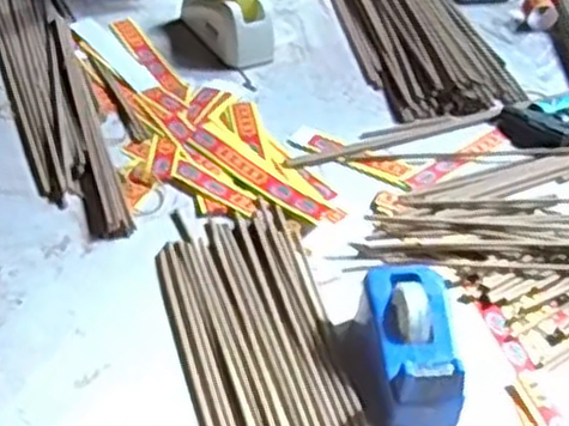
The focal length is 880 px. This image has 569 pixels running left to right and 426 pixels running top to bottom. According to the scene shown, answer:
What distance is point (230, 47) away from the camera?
32.79 inches

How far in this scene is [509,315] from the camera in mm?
623

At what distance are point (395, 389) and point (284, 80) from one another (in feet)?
1.293

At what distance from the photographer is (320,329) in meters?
0.596

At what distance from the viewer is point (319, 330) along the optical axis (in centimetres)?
59.4

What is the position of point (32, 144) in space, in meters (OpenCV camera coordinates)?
(-0.207, -0.057, 0.728)

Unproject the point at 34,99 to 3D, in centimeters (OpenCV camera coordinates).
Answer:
(-22.0, -9.9, 77.7)

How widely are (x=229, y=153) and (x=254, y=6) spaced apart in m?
0.180

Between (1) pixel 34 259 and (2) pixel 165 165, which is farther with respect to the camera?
(2) pixel 165 165

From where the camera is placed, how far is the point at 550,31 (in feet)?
3.081

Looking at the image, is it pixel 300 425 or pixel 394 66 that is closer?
pixel 300 425

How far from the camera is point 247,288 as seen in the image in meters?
0.622

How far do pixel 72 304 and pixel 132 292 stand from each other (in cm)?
4.2

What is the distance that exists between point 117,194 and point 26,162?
8.7 cm

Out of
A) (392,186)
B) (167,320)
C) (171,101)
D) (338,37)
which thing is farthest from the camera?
(338,37)

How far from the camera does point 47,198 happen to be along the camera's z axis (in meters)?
0.685

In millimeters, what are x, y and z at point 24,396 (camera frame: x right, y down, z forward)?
(-161, 114, 543)

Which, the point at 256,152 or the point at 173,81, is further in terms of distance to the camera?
the point at 173,81

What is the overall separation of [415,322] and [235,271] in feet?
0.485

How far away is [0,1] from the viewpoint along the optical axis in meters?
0.904

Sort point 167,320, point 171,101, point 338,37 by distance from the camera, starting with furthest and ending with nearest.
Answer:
point 338,37 → point 171,101 → point 167,320

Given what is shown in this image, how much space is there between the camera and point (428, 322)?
0.551 metres

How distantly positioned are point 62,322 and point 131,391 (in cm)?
7.9
